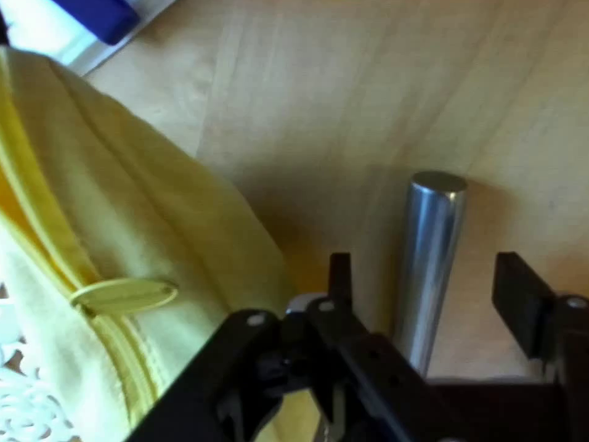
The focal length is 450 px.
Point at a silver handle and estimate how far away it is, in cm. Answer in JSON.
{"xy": [431, 263], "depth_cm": 17.7}
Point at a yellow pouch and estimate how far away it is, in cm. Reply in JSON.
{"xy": [150, 232], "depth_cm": 11.3}
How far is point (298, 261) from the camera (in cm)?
19.9
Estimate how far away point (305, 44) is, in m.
0.159
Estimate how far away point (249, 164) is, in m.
0.181
